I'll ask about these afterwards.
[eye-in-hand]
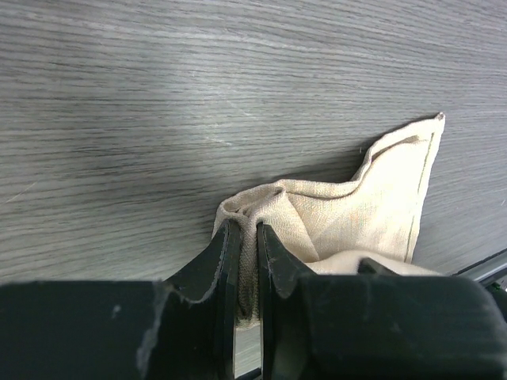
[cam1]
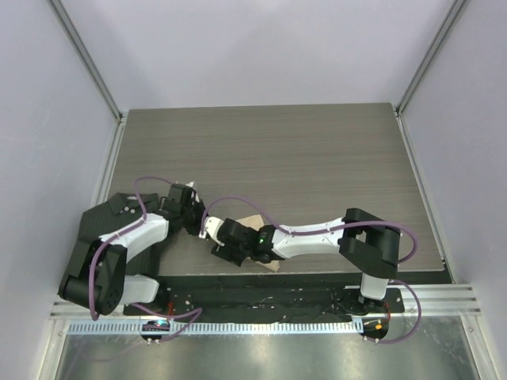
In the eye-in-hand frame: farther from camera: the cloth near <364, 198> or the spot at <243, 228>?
cloth near <364, 198>
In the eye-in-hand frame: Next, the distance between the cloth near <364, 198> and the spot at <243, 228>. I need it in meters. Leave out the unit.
0.098
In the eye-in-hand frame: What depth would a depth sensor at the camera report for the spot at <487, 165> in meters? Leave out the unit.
0.285
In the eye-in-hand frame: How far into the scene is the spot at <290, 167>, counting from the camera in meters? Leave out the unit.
0.160
